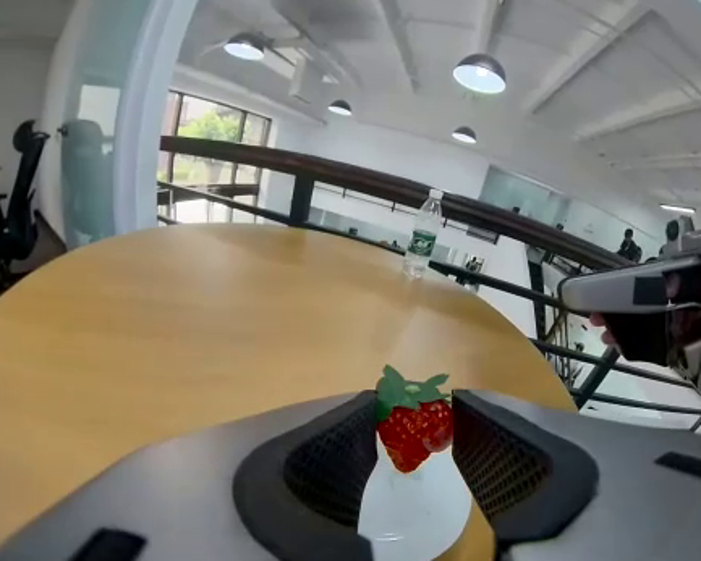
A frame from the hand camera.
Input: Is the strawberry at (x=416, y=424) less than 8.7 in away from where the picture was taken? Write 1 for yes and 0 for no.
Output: 1
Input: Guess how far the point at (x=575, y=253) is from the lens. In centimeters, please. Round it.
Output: 56 cm
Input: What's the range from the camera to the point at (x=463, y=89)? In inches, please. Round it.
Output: 178 in
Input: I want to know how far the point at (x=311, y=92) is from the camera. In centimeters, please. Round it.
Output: 388 cm
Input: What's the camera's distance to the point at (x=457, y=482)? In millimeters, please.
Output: 174 mm
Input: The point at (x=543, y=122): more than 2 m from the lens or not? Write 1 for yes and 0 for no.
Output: 1
